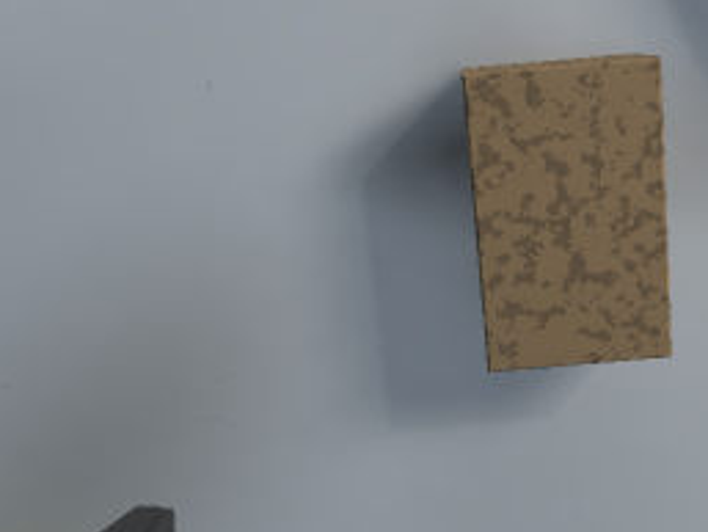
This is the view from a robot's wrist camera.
Operator: So how far away from us is the box near x=571, y=210 in this picture, in cm? Format: JSON
Robot: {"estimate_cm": 17.4}
Operator: Of point x=249, y=530 and point x=271, y=95, which has the smaller depth? Format: JSON
Robot: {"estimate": "point x=271, y=95"}
Operator: what is distance of point x=194, y=263 to the camera
Give it in cm. Format: JSON
Robot: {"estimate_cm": 22.7}
Operator: Depth estimate for point x=356, y=522, please. Give it in cm. Format: JSON
Robot: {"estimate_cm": 24.4}
Operator: Estimate how far from the lens point x=577, y=475 is. Give it in cm. Format: JSON
Robot: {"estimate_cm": 22.9}
